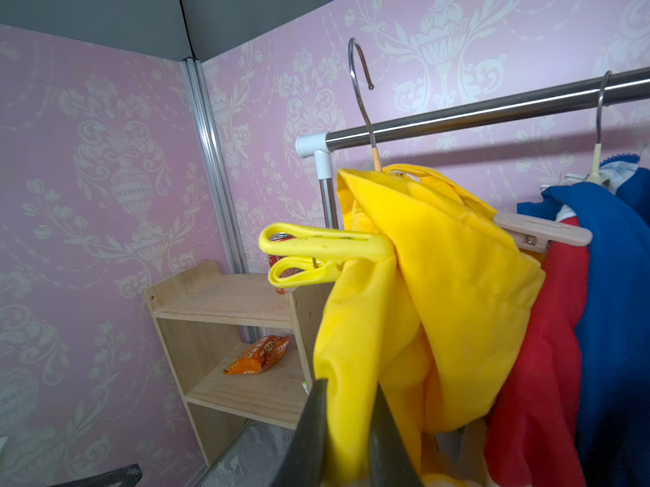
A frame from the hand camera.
<question>Need to know the nearer one: point <315, 130> or the rail at <500, 110>.</question>
<answer>rail at <500, 110></answer>
<question>How much distance separates the camera from point <95, 112> in m? Number only.</question>
<answer>0.572</answer>
<question>Of the two, point <84, 168> and point <262, 350>, which one is farther back?</question>
<answer>point <262, 350></answer>
<question>Where along the depth axis is point <154, 63>, counting from the camera in m? Number only.</question>
<answer>0.657</answer>
